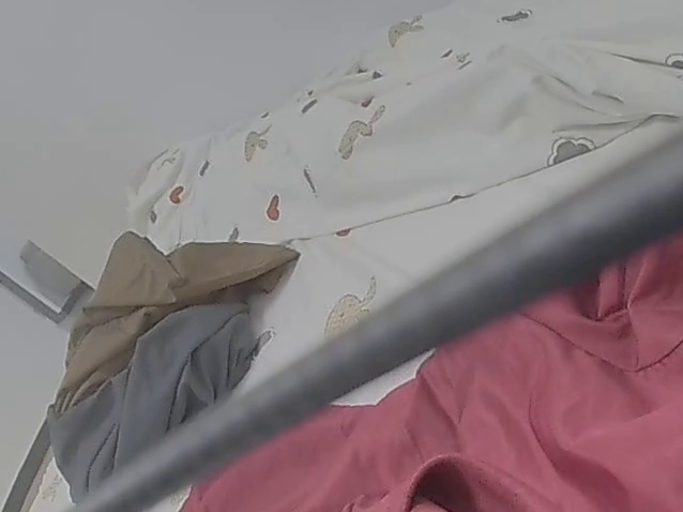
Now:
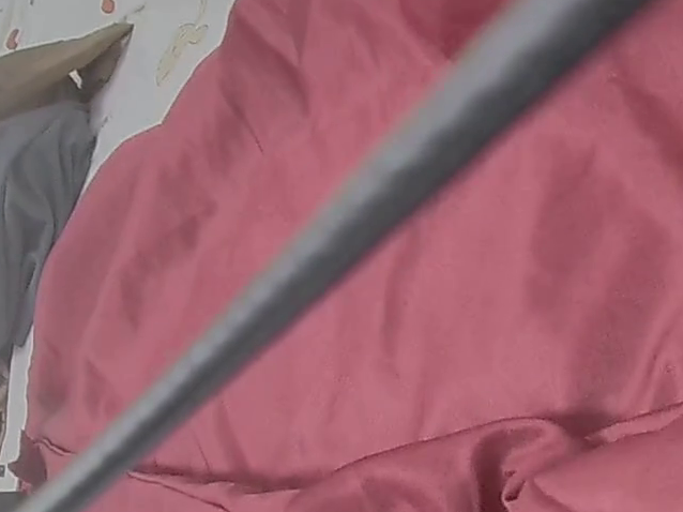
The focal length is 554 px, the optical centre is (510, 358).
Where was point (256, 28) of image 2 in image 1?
[433, 390]
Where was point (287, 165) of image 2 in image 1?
hidden
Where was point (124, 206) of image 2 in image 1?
[307, 453]
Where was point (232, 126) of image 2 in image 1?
[408, 449]
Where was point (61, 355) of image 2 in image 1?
out of view
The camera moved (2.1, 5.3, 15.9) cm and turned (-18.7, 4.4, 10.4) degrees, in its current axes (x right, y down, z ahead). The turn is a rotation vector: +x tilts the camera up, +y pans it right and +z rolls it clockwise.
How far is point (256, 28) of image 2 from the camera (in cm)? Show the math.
Same point in image 1: (433, 390)
Lens distortion: too large to triangulate
Estimated depth ≈ 19.9 cm
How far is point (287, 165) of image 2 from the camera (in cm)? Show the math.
Same point in image 1: hidden, so can't triangulate
Estimated depth ≈ 20.4 cm
